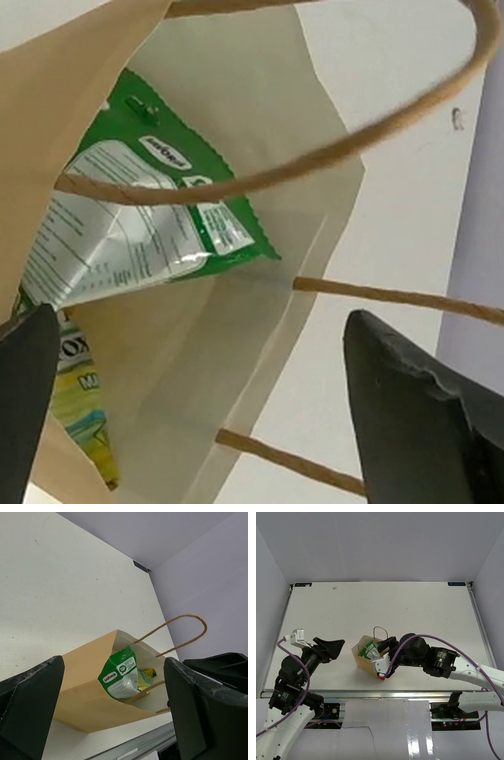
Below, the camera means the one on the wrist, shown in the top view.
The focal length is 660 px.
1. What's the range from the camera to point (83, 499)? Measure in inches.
I'd say 7.7 in.
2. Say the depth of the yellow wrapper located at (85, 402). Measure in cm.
Around 22.6 cm.
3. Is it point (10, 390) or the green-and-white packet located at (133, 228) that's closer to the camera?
Point (10, 390) is closer to the camera.
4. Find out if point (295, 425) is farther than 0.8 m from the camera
no
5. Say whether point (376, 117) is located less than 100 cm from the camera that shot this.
yes
